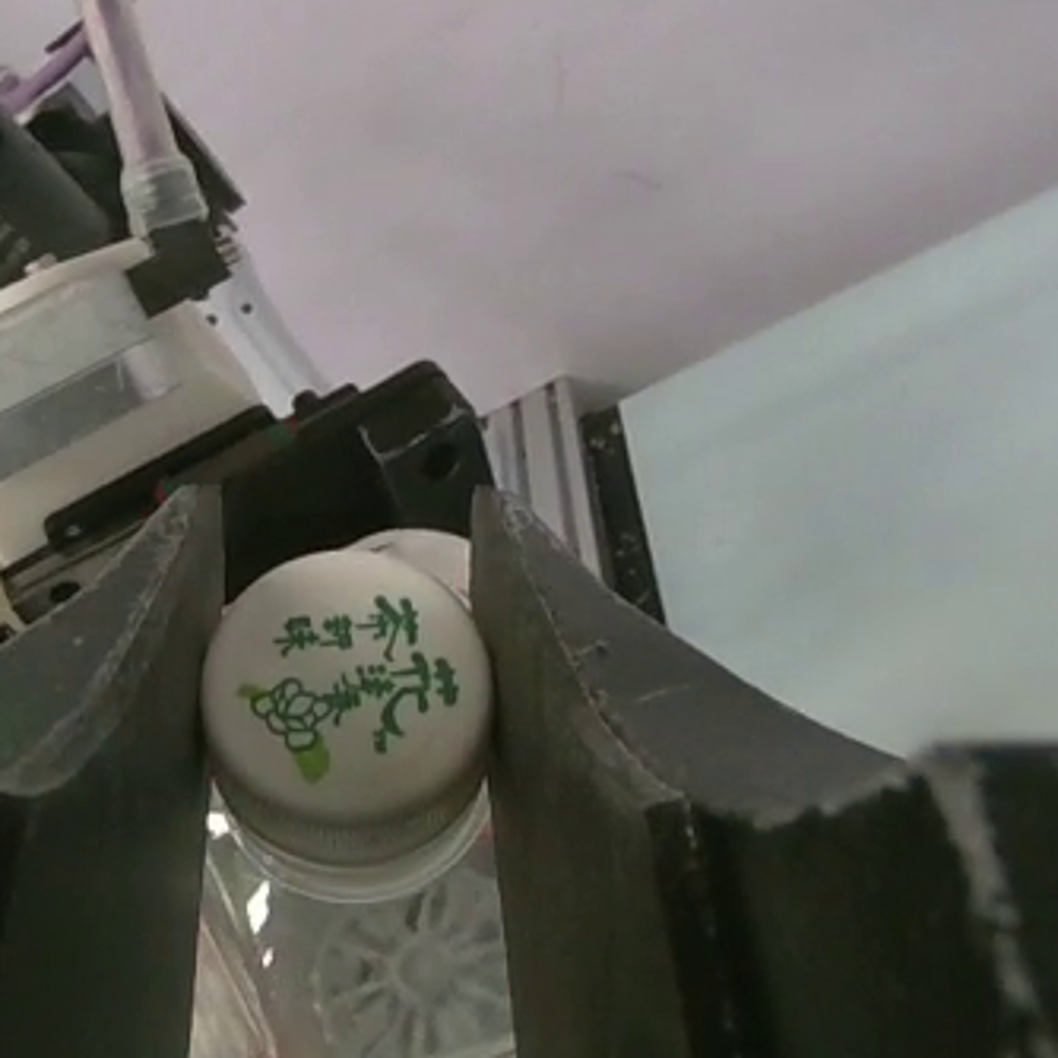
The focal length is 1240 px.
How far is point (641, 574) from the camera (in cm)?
74.7
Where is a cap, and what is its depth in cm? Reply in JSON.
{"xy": [343, 682], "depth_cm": 12.2}
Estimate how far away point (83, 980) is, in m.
0.075
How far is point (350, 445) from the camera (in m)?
0.245
